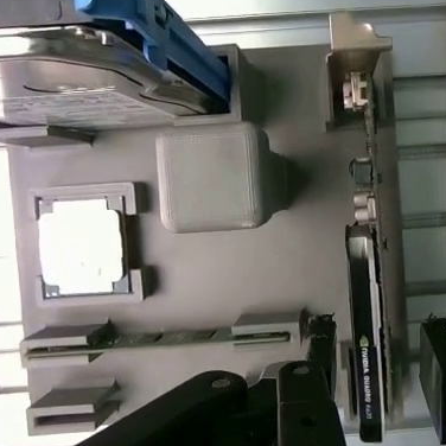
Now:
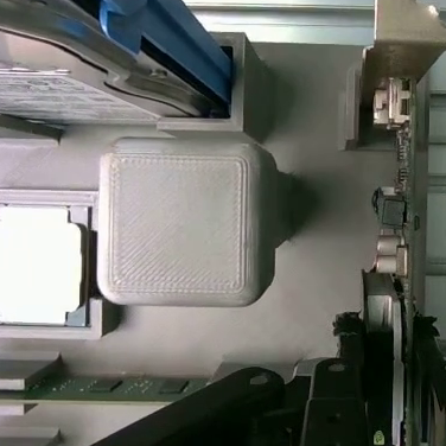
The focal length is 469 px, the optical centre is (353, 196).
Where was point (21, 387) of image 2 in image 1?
[85, 342]
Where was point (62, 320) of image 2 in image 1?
[110, 289]
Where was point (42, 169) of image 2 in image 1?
[80, 168]
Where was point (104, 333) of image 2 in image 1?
[145, 297]
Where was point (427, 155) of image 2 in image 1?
[394, 130]
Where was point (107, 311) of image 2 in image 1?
[145, 278]
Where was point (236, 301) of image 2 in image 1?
[248, 221]
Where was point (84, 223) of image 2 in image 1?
[120, 209]
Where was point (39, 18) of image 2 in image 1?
[105, 54]
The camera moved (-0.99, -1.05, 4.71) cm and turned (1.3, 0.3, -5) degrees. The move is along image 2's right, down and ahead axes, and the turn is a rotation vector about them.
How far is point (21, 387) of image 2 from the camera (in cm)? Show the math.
Same point in image 1: (85, 342)
Lens distortion: too large to triangulate
Estimated depth ≈ 19.1 cm
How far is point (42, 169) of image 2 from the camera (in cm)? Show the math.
Same point in image 1: (80, 168)
Lens distortion: too large to triangulate
Estimated depth ≈ 21.3 cm
